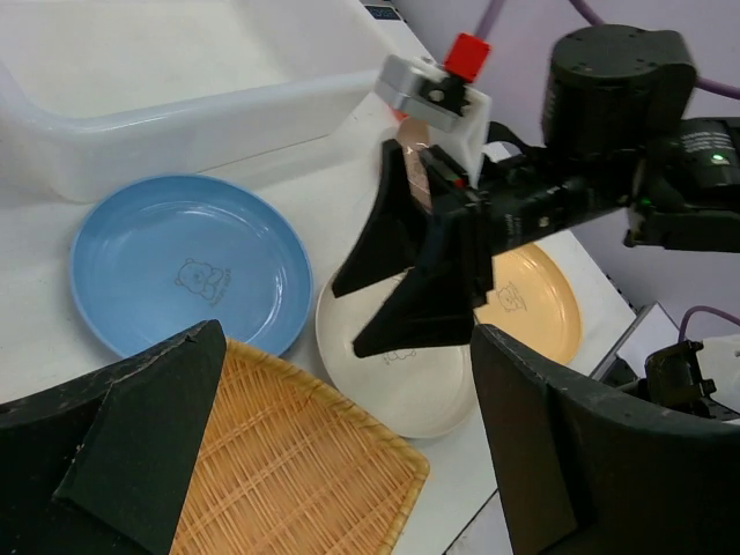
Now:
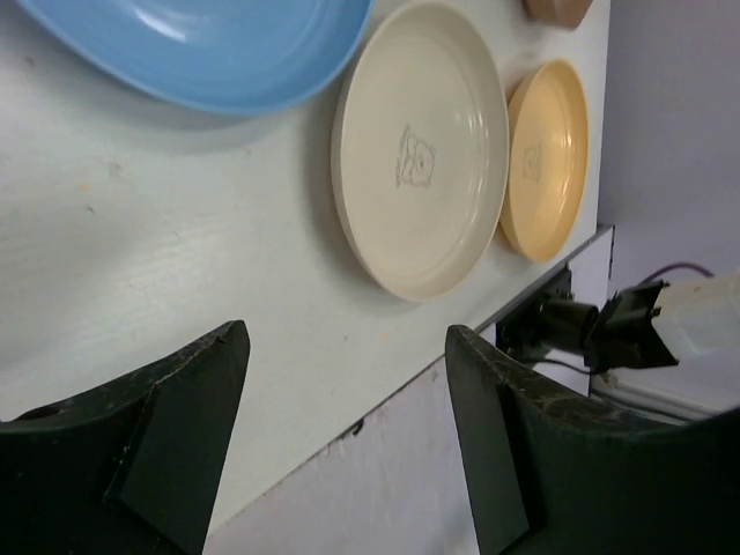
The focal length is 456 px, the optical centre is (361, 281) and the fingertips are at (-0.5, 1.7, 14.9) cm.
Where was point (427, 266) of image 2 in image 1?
[445, 407]
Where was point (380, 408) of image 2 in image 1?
[459, 539]
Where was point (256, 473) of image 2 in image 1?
out of view
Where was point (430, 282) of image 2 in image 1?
[452, 417]
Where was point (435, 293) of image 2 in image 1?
[455, 422]
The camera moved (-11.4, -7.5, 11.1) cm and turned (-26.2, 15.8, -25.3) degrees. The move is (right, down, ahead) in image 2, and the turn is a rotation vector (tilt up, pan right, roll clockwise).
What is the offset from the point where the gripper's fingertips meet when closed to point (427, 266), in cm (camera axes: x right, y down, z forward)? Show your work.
Same point in image 1: (445, 407)
Lens distortion: small
Without the rotation = (445, 407) rotated by (26.2, -15.8, 25.3) degrees = (305, 195)
Disparity in x = 305 − 427 = -122 px
Pixels from centre = 305 − 361 = -56 px
Depth = (focal length × move right − pixels from centre × move ahead) / disparity = (456 × (-11.4) − (-56) × 11.1) / (-122) = (-5198.4 − (-621.6)) / (-122) = -4576.8 / (-122) = 37.5 cm
Right of the camera = (x − centre x) × depth / focal length = (427 − 361) × 37.5 / 456 = 5.4 cm
Down from the camera = (y − centre y) × depth / focal length = (266 − 281) × 37.5 / 456 = -1.2 cm
From the fingertips = (right, down, depth) − fingertips = (5.4, -1.2, 37.5) − (-0.5, 1.7, 14.9) = (5.9, -2.9, 22.6) cm
Between the fingers? no
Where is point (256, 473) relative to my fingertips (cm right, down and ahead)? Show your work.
Same point in image 1: out of view, so can't triangulate
Estimated depth ≈ 27.4 cm
Right of the camera = (x − centre x) × depth / focal length = (256 − 361) × 27.4 / 456 = -6.3 cm
Down from the camera = (y − centre y) × depth / focal length = (473 − 281) × 27.4 / 456 = 11.5 cm
From the fingertips = (right, down, depth) − fingertips = (-6.3, 11.5, 27.4) − (-0.5, 1.7, 14.9) = (-5.8, 9.8, 12.5) cm
Between the fingers? no
